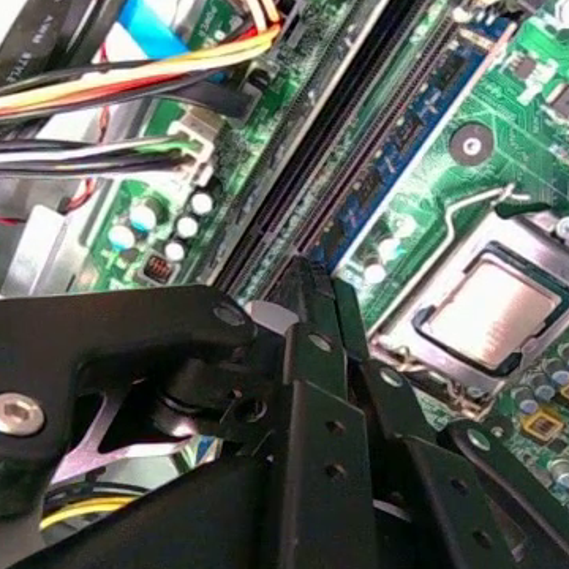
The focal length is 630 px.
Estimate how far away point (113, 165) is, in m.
0.143
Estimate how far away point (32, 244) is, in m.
0.208
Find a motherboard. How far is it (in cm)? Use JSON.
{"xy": [497, 147], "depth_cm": 17.4}
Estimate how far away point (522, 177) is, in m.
0.178
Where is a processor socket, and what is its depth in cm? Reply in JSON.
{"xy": [486, 307], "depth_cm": 19.5}
